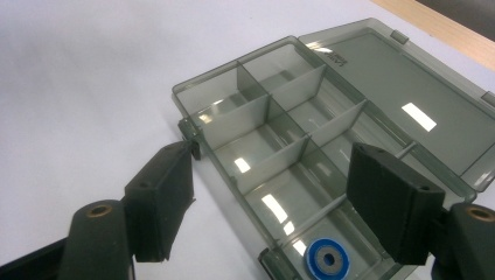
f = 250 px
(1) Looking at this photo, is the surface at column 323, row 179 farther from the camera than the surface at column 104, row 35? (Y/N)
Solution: N
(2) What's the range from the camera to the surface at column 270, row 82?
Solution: roughly 26.9 centimeters
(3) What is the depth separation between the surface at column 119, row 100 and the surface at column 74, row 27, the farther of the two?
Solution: roughly 6.0 centimeters
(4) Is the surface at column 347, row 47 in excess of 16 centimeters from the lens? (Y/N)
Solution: Y
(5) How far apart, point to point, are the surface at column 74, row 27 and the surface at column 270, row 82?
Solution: roughly 25.7 centimeters
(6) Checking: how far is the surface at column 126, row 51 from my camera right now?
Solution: roughly 29.3 centimeters
